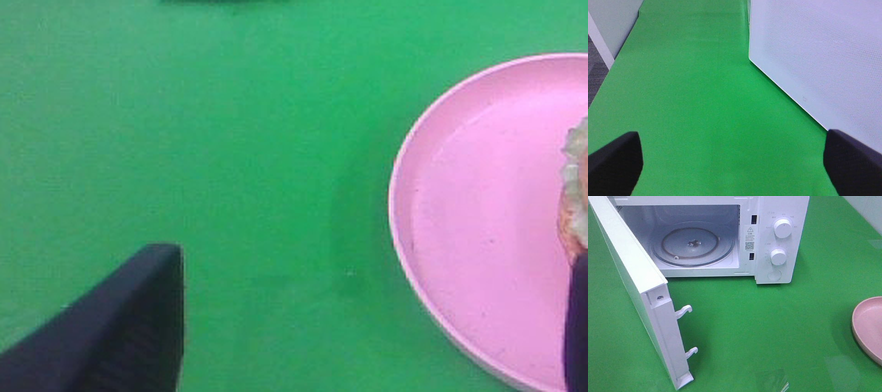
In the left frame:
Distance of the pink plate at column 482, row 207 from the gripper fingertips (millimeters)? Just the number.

298

